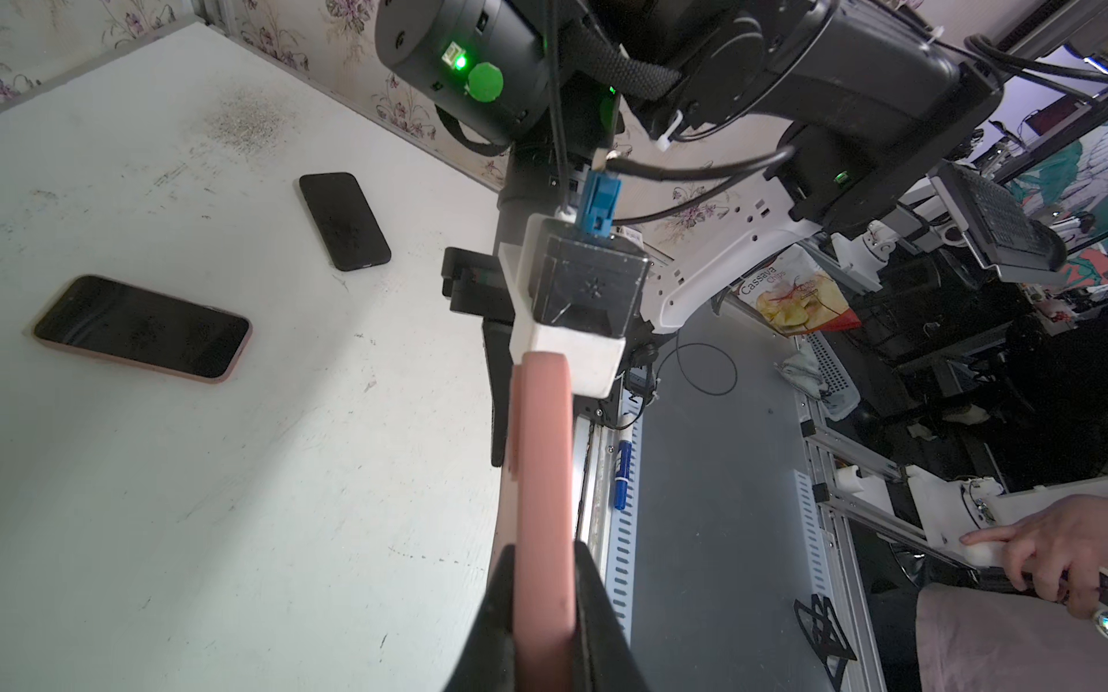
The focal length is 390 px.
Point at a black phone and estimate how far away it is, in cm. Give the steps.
Pixel: (348, 226)
Edges: (319, 230), (369, 208)
Size in pixels = √((369 − 319)² + (230 − 208)²) = 55 px
Physical size ≈ 7.3 cm
Depth = focal length × physical size / size in pixels = 390 × 7.3 / 55 = 51.8 cm
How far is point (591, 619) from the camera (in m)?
0.07
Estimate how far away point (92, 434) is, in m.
0.34
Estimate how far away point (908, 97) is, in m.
0.26
